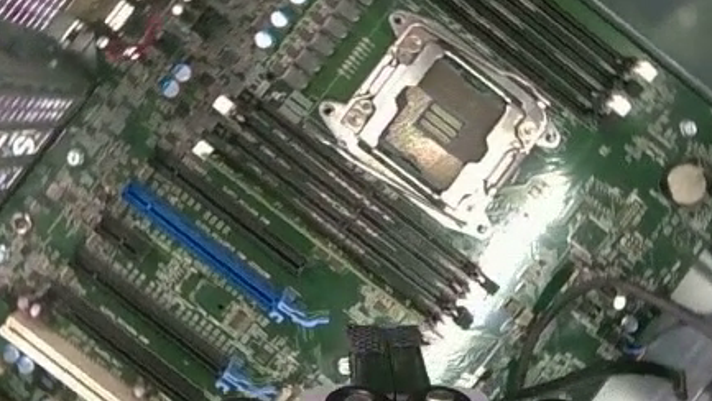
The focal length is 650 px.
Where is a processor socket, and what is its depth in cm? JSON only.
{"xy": [441, 122], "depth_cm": 31.4}
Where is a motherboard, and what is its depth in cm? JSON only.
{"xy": [352, 117], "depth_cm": 30.9}
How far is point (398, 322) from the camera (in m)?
0.31
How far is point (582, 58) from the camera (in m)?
0.32
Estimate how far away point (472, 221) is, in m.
0.31
